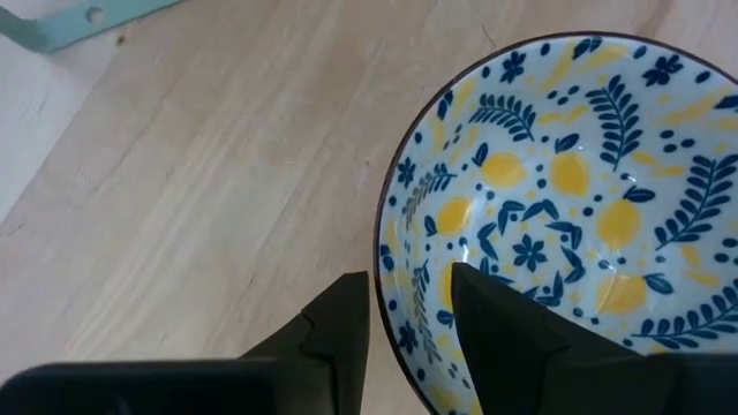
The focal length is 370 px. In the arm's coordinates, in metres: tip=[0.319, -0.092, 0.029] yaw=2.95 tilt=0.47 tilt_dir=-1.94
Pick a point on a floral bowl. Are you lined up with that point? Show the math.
Floral bowl: at (559, 186)
Where the gripper would land: (386, 269)
Error right in the picture ≈ 0.067 m
Error up in the picture ≈ 0.032 m
Picture right, in the arm's axes = (cos(yaw), sin(yaw)) = (cos(2.95), sin(2.95)) = (-0.982, 0.190)
Picture up, in the arm's axes = (-sin(yaw), cos(yaw)) = (-0.190, -0.982)
Move = error right × picture right + error up × picture up = 0.067 × (-0.982, 0.190) + 0.032 × (-0.190, -0.982) = (-0.072, -0.019) m
Goal = tip + move = (0.319, -0.092) + (-0.072, -0.019) = (0.247, -0.111) m
Length of the move = √((-0.072)² + (-0.019)²) = 0.074 m
Lined up (within 0.02 m)? 0.074 ≥ 0.02, so no
